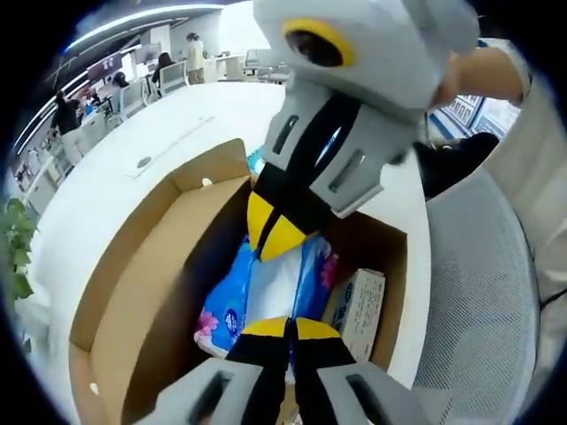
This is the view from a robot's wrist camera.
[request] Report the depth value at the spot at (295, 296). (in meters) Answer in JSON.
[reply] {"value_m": 0.127}
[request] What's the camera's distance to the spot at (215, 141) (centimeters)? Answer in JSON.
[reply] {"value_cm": 34.5}
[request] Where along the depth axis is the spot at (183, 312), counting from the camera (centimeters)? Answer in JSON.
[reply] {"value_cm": 11.7}
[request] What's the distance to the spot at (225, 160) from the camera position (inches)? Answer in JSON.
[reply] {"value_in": 6.7}
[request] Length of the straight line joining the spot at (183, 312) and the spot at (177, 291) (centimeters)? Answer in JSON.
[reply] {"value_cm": 2.3}
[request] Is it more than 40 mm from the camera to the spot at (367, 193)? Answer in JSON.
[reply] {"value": true}
